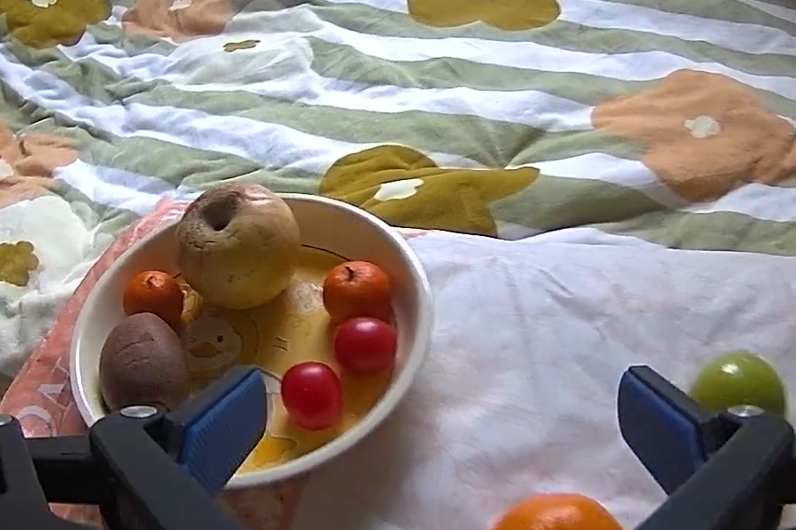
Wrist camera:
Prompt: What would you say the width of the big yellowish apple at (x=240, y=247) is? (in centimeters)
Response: About 6.8 centimeters.

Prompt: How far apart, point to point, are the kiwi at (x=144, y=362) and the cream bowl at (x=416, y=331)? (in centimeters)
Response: About 14.0 centimeters.

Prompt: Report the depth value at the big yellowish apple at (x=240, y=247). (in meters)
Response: About 0.341 meters.

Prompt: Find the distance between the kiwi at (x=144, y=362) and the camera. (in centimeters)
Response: About 30.7 centimeters.

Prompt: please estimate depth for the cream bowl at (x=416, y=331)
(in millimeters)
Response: About 329 millimeters.

